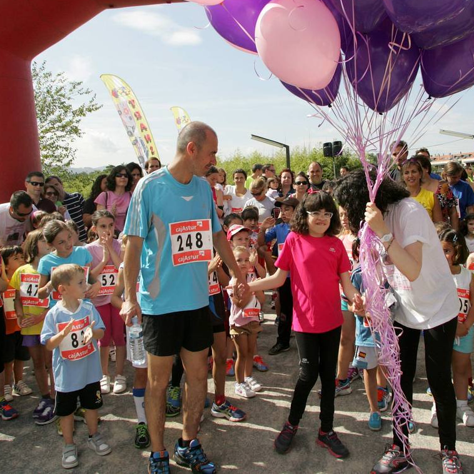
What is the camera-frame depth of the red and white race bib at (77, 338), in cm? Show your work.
Edges: (77, 319), (77, 360)
Physical span across the line of sight ≈ 27.7 cm
Span in the image = 360 - 319 = 41 px
Focal length ≈ 450 px
Distance from the camera = focal length * physical span / span in the image = 450 * 27.7 / 41 = 304.0 cm
